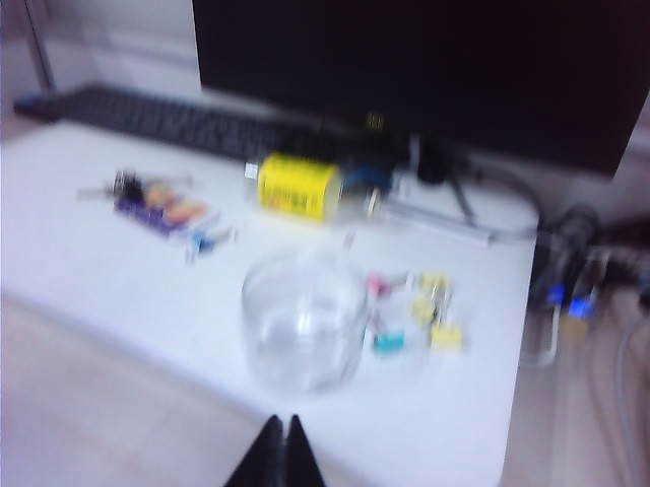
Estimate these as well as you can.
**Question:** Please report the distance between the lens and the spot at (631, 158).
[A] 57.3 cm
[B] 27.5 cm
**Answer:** A

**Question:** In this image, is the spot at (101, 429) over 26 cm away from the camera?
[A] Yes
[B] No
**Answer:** A

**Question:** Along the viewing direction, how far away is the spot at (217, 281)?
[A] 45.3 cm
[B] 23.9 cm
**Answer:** A

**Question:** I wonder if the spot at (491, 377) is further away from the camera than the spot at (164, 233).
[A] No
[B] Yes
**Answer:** A

